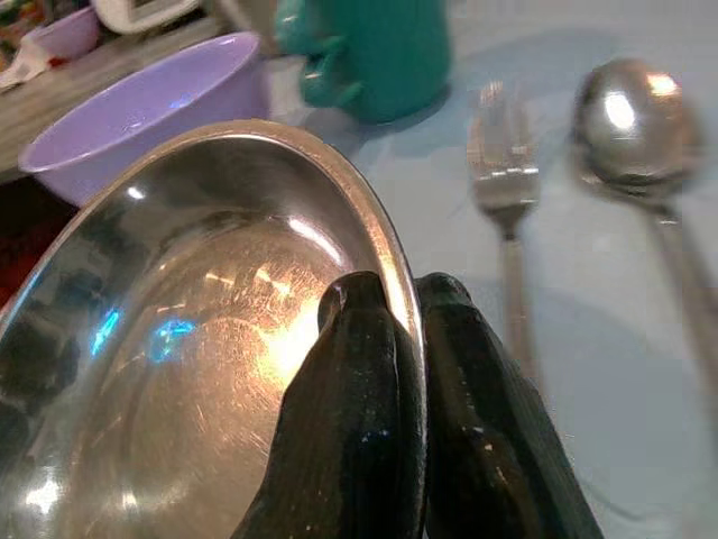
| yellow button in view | No |
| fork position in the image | (503,190) |
